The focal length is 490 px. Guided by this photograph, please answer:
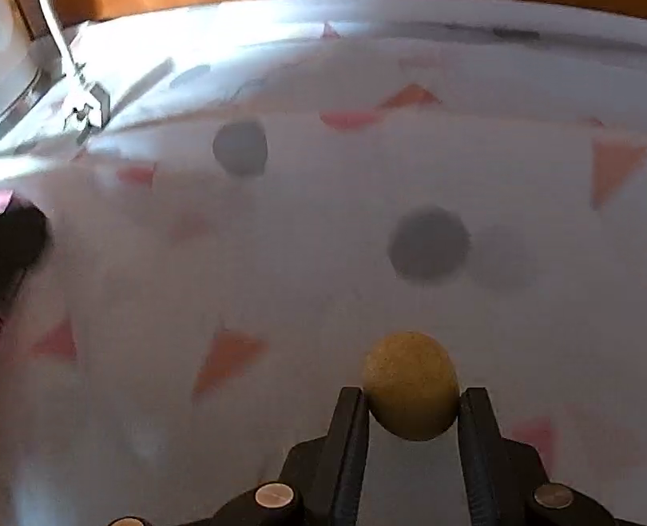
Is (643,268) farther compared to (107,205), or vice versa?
(107,205)

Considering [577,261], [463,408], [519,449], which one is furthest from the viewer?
[577,261]

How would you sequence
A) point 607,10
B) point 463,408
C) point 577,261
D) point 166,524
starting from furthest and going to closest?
point 607,10, point 577,261, point 166,524, point 463,408

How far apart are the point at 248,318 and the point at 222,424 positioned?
0.041m

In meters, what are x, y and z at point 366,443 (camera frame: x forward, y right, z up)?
(0.109, 0.009, -0.042)

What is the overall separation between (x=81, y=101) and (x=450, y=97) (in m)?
0.242

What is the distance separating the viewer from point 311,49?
0.946 ft

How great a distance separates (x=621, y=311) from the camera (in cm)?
14.2

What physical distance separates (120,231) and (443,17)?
0.225m

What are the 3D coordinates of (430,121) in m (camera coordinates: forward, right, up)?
(0.187, 0.042, 0.056)

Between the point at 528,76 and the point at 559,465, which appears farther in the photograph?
the point at 528,76

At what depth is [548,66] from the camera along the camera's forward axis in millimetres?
229

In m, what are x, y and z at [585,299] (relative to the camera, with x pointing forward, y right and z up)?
(0.149, 0.088, -0.012)

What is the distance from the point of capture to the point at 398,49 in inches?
10.51

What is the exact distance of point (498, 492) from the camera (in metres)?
0.074

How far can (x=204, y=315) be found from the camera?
0.184m

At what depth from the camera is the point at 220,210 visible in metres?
0.216

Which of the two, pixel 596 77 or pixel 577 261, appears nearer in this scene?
pixel 577 261

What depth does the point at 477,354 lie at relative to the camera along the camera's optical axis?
0.490ft

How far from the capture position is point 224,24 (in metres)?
0.324

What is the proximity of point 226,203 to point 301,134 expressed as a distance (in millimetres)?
45

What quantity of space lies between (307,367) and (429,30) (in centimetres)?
22.7

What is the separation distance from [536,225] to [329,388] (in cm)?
9.6
